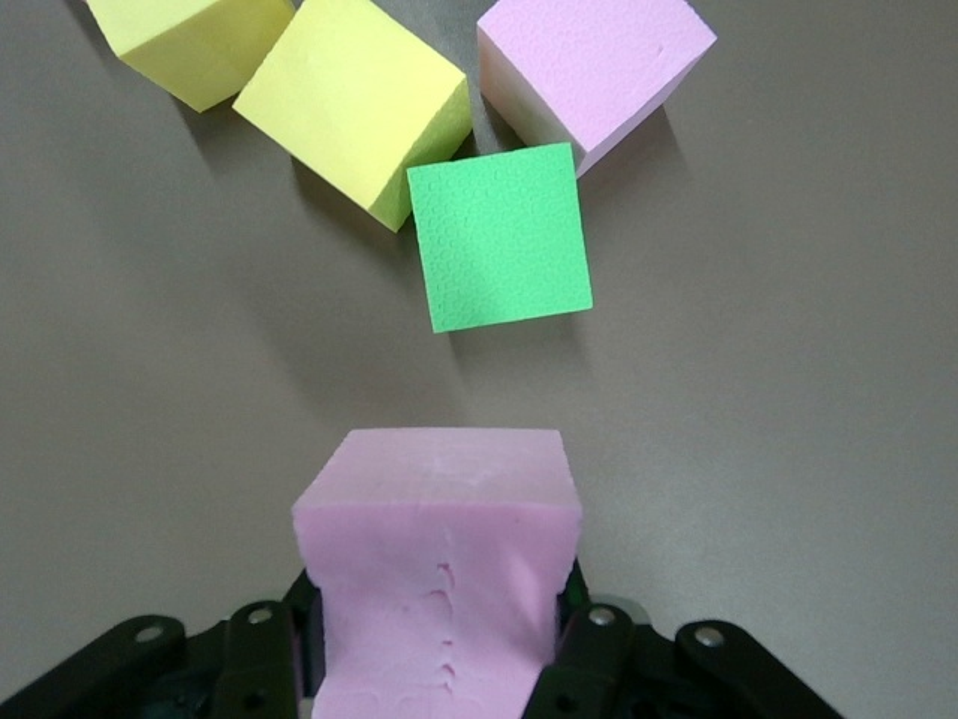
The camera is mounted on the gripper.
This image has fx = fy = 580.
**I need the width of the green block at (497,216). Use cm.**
Approximately 5.8 cm.

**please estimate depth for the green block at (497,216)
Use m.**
About 0.209 m.

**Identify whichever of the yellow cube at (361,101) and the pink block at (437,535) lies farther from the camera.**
the yellow cube

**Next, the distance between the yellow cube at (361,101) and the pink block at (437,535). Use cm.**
I get 15.9 cm.

